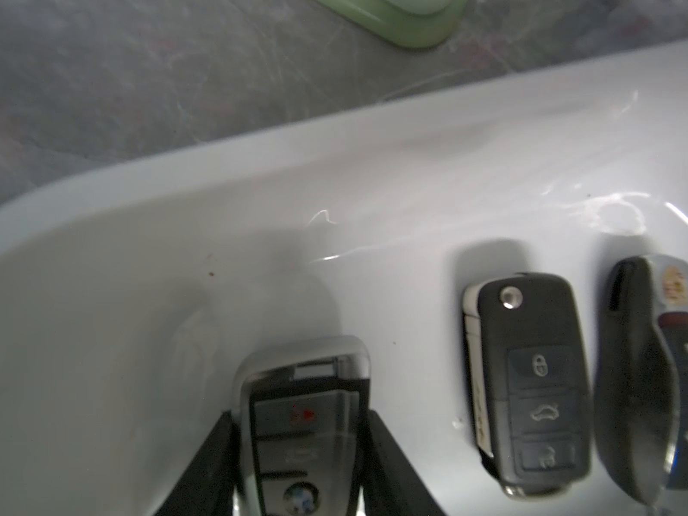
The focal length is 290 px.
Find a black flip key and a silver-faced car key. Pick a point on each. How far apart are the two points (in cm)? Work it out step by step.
Black flip key: pixel (528, 371), depth ≈ 9.0 cm
Silver-faced car key: pixel (301, 385), depth ≈ 7.5 cm
Offset across the image ≈ 7.1 cm
Depth offset = 9.0 - 7.5 = 1.5 cm
Distance = √(offset across the image² + depth offset²) = √(7.1² + 1.5²) = 7.3 cm
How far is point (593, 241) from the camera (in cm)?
10.7
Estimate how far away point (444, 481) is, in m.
0.10
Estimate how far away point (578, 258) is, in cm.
10.7
